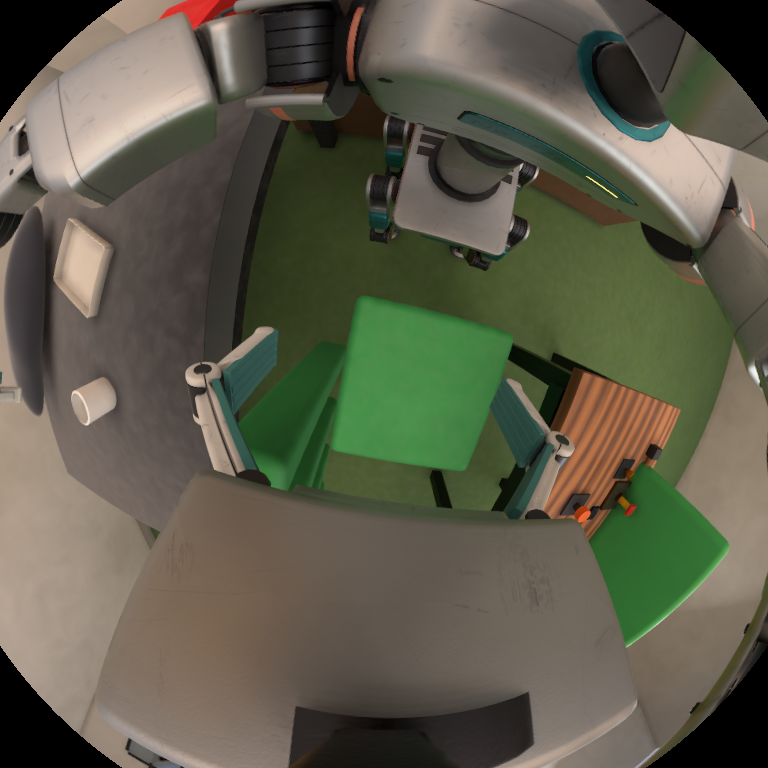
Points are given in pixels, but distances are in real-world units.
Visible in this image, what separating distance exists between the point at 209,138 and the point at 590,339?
1723 mm

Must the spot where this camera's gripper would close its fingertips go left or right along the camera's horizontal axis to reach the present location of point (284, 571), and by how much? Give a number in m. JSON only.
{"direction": "left", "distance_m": 0.020}

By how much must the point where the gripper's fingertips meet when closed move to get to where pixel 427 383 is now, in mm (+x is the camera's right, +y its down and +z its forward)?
(121, 8, 630)

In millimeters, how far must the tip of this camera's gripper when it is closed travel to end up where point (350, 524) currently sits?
130

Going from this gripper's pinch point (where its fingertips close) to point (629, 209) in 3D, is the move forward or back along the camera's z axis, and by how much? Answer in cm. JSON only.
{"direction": "forward", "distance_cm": 3.6}

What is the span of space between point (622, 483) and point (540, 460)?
2.902 ft

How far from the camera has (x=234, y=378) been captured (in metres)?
0.114

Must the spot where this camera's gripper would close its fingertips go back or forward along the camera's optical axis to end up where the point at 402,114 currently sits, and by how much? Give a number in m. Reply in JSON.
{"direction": "forward", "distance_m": 0.053}

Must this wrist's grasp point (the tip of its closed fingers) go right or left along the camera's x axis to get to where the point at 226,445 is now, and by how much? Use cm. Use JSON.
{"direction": "left", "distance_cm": 5.4}

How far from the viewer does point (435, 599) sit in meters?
0.037

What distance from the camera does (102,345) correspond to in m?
0.440

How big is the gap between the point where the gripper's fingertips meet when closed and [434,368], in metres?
0.632

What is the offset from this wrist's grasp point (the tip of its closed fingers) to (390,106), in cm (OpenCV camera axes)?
(0.3, -29.0, 2.4)

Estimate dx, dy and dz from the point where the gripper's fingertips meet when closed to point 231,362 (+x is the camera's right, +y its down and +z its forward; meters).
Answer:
(-0.075, -0.001, -0.055)

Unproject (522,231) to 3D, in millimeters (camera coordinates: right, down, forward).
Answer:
(400, -441, 659)

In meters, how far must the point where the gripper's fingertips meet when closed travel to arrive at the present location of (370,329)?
0.594

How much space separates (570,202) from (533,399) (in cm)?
107.6

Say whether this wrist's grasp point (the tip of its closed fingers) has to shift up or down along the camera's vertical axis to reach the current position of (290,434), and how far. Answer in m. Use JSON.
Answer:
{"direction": "down", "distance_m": 0.044}

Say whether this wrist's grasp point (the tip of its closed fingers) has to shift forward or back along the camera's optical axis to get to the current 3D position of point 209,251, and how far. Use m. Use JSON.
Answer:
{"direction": "forward", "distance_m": 0.223}

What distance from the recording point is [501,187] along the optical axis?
0.565 meters
